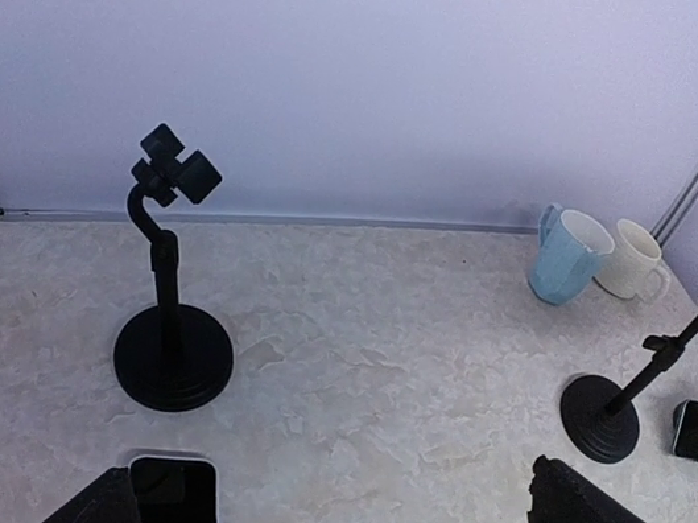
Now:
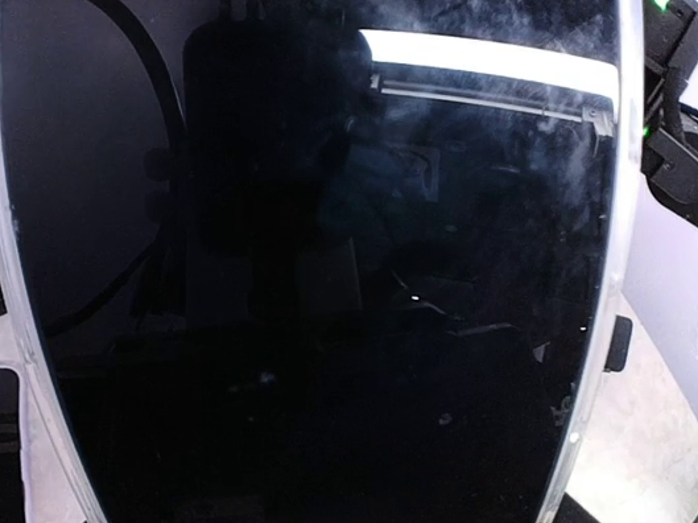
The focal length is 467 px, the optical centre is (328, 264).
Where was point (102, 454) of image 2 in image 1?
out of view
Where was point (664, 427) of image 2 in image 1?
out of view
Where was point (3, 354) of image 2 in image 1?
[195, 446]
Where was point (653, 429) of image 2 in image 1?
out of view
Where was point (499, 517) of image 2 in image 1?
out of view
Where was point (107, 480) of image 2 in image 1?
moved
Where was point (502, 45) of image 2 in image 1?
out of view
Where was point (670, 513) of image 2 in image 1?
out of view
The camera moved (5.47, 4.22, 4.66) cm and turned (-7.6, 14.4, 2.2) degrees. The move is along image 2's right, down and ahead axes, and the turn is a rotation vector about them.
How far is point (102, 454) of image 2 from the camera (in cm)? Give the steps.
In image 1: out of view, so can't triangulate
Depth ≈ 5.5 cm
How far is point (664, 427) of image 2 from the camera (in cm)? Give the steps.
In image 1: out of view, so can't triangulate
Depth ≈ 51.1 cm
